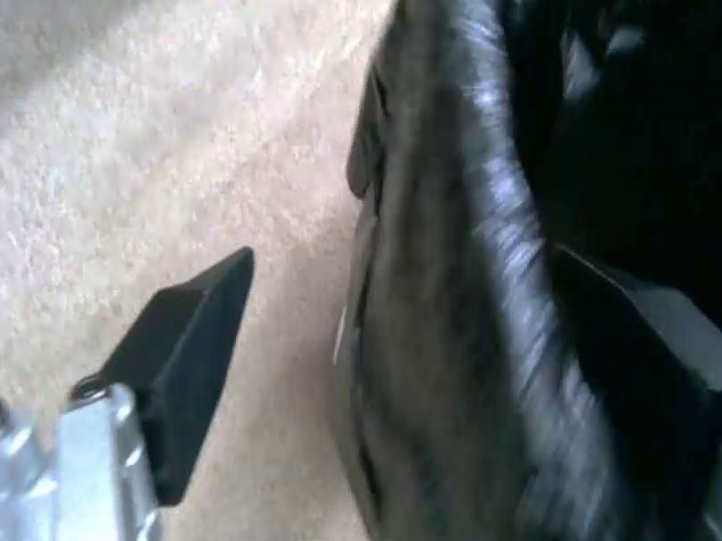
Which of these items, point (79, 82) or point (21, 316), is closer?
point (21, 316)

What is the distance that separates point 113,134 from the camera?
0.327 m

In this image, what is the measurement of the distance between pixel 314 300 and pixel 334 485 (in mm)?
103

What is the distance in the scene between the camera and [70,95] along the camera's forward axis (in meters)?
0.324

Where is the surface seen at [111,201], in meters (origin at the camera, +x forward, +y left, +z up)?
(0.314, 0.179, 0.037)

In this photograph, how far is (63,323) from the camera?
0.286 meters

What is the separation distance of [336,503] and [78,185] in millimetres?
249

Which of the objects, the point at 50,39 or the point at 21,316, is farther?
the point at 50,39

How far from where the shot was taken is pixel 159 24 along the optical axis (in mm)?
360

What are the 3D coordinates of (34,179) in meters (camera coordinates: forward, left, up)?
(0.303, 0.225, 0.047)

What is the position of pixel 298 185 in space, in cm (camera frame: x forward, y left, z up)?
(36.1, 5.1, 5.3)

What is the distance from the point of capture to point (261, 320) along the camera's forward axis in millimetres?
325

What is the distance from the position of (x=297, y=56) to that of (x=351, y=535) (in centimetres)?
30.0

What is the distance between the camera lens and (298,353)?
327mm

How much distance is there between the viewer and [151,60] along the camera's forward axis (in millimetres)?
350

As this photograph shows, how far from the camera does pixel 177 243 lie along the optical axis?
0.320 m

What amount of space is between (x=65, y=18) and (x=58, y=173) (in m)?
0.101

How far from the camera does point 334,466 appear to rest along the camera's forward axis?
316 millimetres

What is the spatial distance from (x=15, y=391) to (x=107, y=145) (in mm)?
138

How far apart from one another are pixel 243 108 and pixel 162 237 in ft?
0.345
